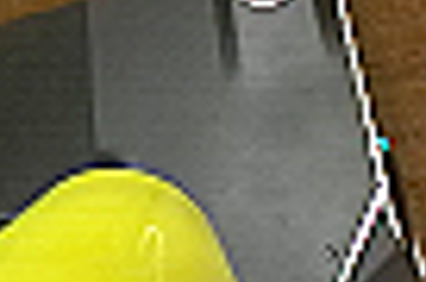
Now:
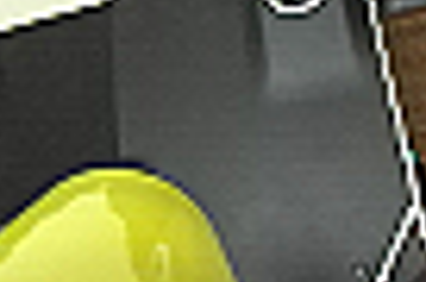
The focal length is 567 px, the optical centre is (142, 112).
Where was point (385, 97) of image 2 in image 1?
[354, 88]
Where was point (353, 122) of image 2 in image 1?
[323, 112]
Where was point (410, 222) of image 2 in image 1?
[378, 206]
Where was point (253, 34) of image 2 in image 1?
[227, 27]
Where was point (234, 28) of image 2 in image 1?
[208, 22]
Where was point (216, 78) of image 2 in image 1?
[190, 71]
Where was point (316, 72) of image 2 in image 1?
[286, 64]
